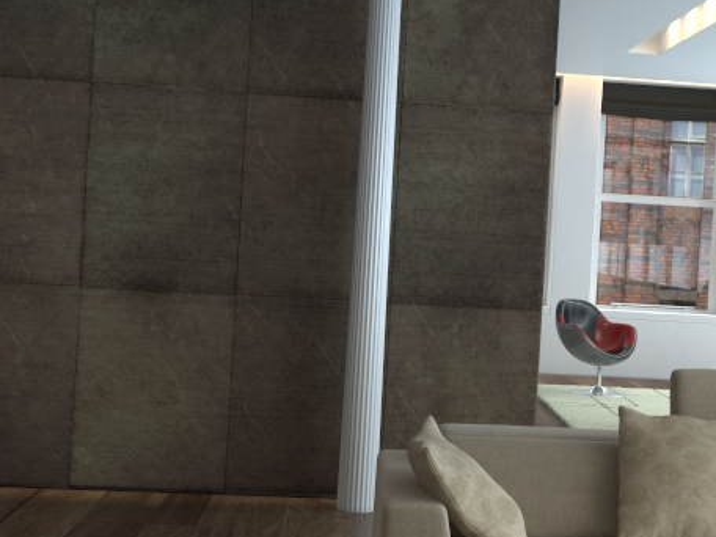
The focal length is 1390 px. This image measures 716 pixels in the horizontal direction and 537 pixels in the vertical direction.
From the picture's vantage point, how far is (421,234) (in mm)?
7034

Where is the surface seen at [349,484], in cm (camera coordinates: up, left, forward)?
(-104, 4, 676)

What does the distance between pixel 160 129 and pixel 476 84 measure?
158cm

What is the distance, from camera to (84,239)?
703cm

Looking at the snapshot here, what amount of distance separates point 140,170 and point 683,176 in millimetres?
8423

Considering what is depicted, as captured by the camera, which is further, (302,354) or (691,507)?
(302,354)

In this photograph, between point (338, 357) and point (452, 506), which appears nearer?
point (452, 506)

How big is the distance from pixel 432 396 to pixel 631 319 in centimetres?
719

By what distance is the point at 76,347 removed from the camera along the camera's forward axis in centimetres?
705

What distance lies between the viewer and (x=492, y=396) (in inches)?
278

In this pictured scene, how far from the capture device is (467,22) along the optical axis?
23.0ft

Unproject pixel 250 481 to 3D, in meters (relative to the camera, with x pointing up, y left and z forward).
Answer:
(-1.06, 0.53, 7.07)

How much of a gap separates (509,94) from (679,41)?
14.6ft

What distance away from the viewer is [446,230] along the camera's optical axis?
7034mm

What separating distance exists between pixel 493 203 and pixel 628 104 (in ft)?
24.1

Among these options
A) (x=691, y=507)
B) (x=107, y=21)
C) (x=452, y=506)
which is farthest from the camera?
(x=107, y=21)

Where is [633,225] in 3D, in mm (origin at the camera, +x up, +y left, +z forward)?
(444, -2833, 14142)

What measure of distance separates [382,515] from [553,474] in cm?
81

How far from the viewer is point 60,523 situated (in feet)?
20.7

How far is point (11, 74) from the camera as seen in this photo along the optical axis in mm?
7007

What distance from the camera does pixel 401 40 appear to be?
701 cm

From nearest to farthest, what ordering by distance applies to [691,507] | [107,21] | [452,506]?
[452,506] < [691,507] < [107,21]

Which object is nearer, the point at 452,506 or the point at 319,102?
the point at 452,506
